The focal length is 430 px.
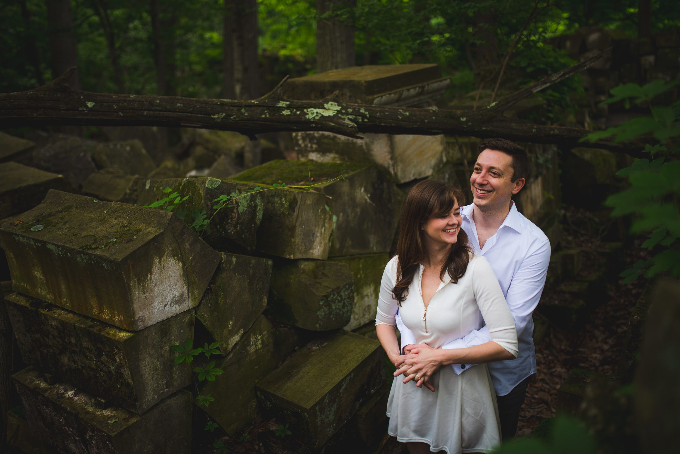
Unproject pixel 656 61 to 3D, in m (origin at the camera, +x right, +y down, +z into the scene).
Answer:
(6.30, -3.30, 8.62)

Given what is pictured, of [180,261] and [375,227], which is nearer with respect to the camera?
[180,261]

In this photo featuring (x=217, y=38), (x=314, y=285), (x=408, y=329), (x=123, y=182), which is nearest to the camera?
(x=408, y=329)

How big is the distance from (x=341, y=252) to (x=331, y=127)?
962 mm

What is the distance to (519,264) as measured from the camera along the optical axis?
6.96ft

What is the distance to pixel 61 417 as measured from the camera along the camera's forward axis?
237 cm

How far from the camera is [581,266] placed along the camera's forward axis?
18.4ft

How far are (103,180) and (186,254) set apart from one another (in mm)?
3377

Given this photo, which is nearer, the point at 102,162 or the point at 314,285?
the point at 314,285

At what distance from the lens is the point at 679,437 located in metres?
0.69

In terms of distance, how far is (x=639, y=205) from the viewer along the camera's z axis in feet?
3.48

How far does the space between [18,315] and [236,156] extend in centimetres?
781

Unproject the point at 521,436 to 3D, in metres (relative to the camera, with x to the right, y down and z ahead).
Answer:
(1.26, 1.46, 3.01)

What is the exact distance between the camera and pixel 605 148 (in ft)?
13.2

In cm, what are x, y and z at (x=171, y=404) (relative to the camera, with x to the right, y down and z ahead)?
(-91, 96, 233)

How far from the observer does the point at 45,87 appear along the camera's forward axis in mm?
2945

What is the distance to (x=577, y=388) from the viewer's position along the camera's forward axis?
8.68 feet

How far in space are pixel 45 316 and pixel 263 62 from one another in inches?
505

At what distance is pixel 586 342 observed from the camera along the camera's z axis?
457cm

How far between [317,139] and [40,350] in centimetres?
268

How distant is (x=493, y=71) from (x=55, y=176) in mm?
4811

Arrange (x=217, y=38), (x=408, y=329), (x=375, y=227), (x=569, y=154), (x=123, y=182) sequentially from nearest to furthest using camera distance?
(x=408, y=329) < (x=375, y=227) < (x=123, y=182) < (x=569, y=154) < (x=217, y=38)

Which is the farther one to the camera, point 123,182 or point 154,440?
point 123,182
